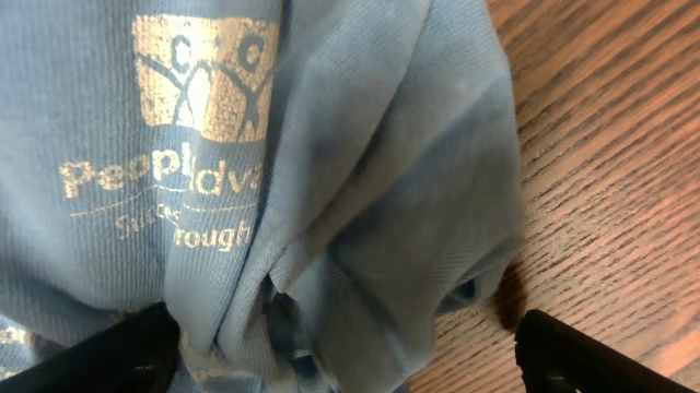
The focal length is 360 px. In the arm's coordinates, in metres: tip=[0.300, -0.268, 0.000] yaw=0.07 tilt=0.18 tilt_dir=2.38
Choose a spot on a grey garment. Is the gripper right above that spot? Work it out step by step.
Grey garment: pixel (226, 181)
Going straight down, the gripper lands at: (347, 323)
Gap right in the image ≈ -0.023 m
Gap up in the image ≈ 0.043 m
Image right, in the arm's axes = (cos(yaw), sin(yaw)) = (cos(0.07), sin(0.07)) = (0.998, 0.070)
Image up, in the arm's axes = (-sin(yaw), cos(yaw)) = (-0.070, 0.998)
Move = gap right · image right + gap up · image up = -0.023 · (0.998, 0.070) + 0.043 · (-0.070, 0.998) = (-0.026, 0.041) m
Goal = tip + move = (0.300, -0.268) + (-0.026, 0.041) = (0.274, -0.227) m
Distance to move = √((-0.026)² + 0.041²) = 0.049 m
Lined up (within 0.02 m)? 0.049 ≥ 0.02, so no
